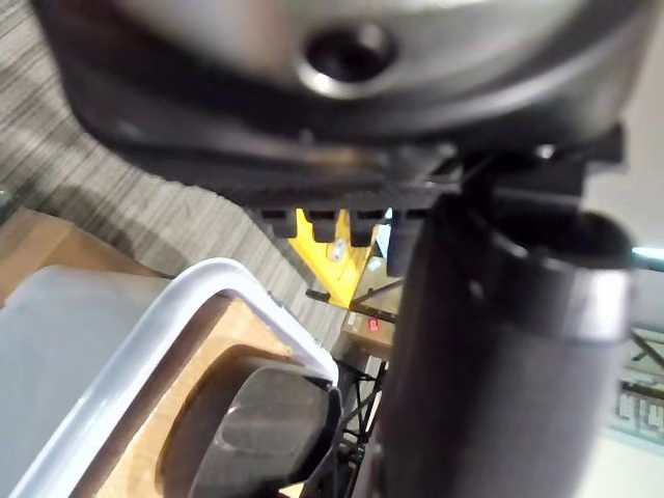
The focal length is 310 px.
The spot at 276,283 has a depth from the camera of 1272 mm.
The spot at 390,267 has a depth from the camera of 121 mm.
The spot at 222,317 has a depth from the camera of 308 mm.
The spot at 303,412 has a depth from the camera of 422 mm.
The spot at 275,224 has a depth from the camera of 110 mm.
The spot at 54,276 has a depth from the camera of 402 mm.
